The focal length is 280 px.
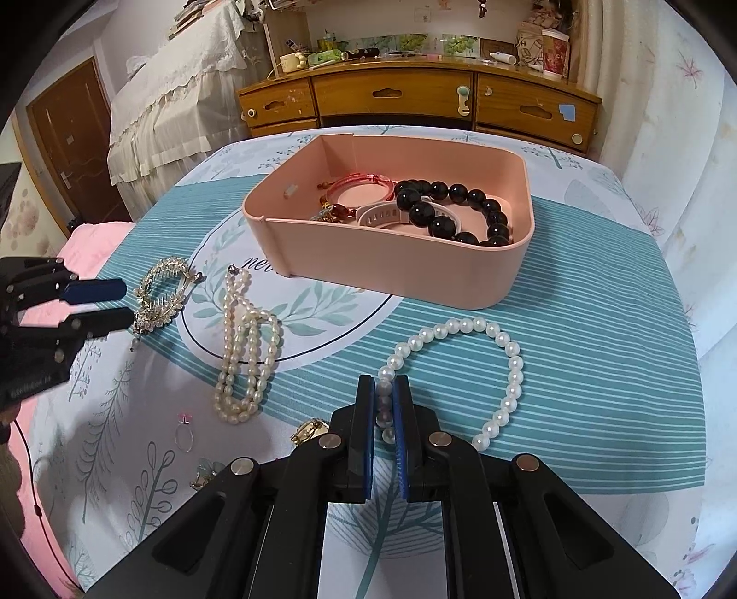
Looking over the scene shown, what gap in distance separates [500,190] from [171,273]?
0.989 ft

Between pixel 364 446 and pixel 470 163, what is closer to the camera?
pixel 364 446

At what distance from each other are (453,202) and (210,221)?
242 millimetres

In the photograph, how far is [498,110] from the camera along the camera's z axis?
22.29 inches

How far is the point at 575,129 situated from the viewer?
0.501 meters

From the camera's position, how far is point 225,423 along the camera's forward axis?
12.9 cm

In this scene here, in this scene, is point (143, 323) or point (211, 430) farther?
point (143, 323)

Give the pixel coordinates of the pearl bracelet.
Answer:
(506, 365)

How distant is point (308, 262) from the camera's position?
0.166 meters

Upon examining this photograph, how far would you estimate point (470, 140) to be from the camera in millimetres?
292

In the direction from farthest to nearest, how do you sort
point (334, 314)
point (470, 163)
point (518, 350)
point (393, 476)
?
point (470, 163) > point (334, 314) > point (518, 350) > point (393, 476)

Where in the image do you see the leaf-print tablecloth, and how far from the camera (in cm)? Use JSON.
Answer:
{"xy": [599, 369], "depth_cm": 12.3}

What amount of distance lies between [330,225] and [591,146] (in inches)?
32.85

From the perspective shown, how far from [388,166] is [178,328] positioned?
21.9cm

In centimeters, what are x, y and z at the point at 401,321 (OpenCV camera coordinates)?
(1.1, 0.3, 15.5)

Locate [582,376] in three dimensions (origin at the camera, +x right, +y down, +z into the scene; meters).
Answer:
(0.110, 0.032, 0.123)

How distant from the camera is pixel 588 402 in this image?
114 mm

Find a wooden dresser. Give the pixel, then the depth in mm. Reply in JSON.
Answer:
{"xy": [415, 99], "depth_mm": 627}

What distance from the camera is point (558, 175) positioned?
0.239 m

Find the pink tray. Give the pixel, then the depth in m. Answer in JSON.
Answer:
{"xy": [461, 275], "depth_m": 0.134}

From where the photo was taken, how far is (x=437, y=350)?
0.143 metres

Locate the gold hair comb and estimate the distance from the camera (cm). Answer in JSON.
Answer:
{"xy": [161, 294], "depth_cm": 19.6}
